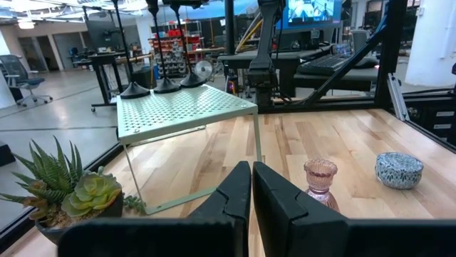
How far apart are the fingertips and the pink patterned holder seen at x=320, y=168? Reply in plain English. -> The separation between the fingertips and the pink patterned holder measures 8.0 inches.
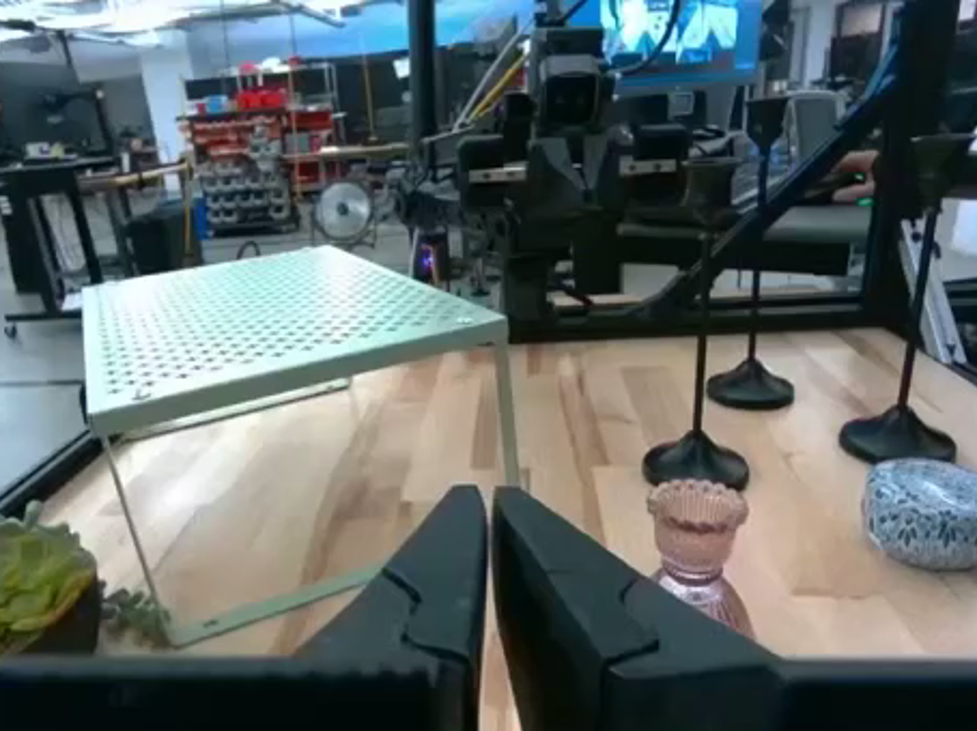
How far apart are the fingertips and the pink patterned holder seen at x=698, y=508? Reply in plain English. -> The separation between the fingertips and the pink patterned holder measures 7.9 inches.
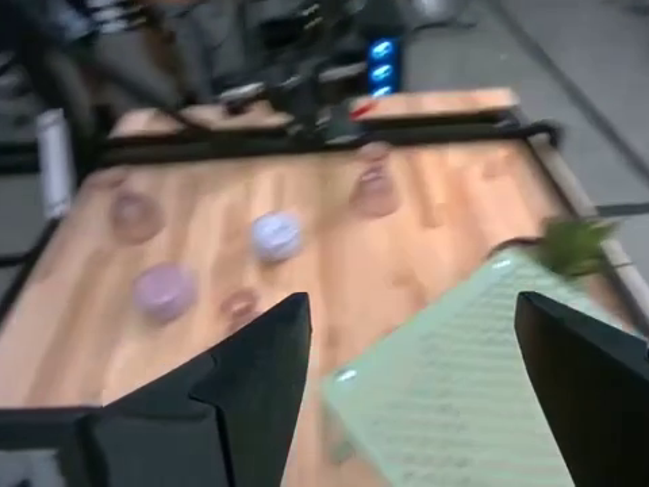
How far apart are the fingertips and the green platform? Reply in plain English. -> The separation between the fingertips and the green platform measures 8.5 inches.
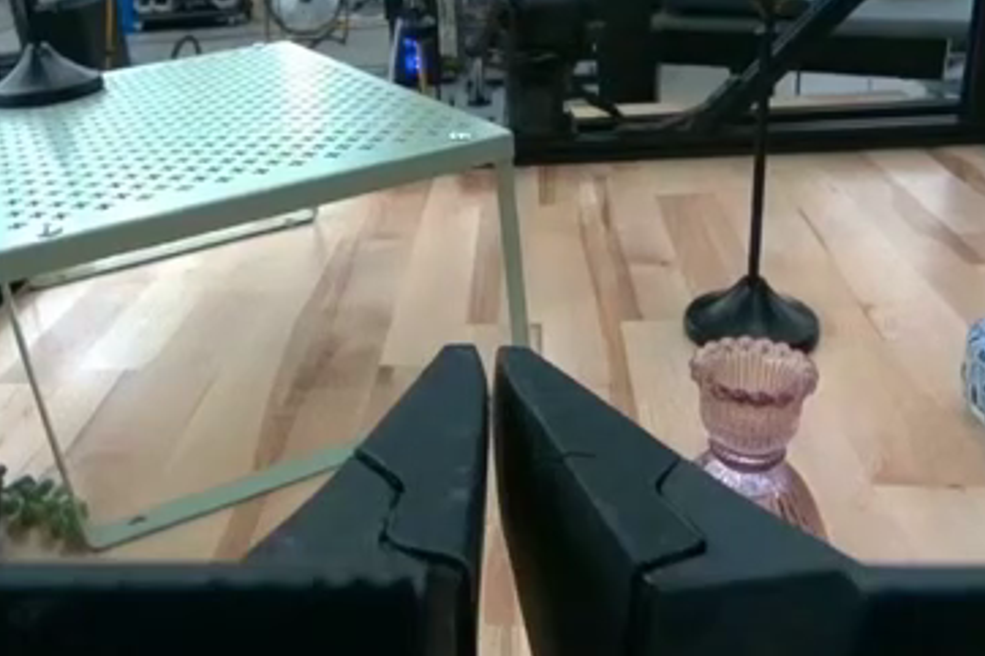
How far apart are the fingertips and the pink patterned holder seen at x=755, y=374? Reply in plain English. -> The separation between the fingertips and the pink patterned holder measures 8.0 inches.
